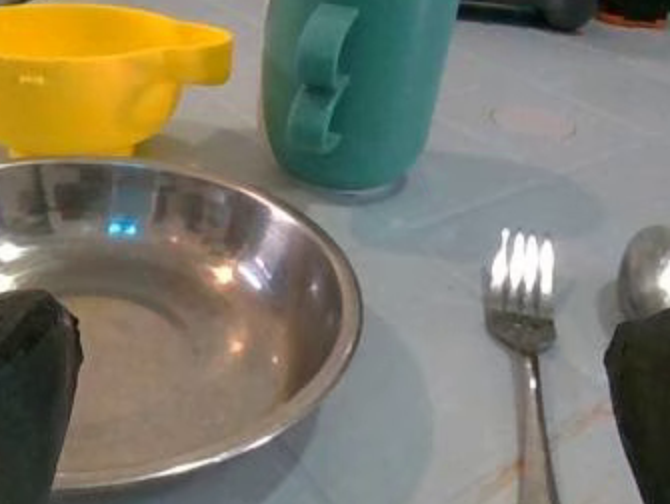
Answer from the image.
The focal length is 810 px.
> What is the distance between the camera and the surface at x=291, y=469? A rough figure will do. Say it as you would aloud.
Twenty-one centimetres
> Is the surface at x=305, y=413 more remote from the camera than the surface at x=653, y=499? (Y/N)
Y
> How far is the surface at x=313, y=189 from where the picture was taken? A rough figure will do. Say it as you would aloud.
Thirty-six centimetres
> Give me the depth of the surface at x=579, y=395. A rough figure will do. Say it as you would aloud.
Twenty-six centimetres
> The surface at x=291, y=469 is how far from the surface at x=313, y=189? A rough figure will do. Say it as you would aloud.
Seventeen centimetres
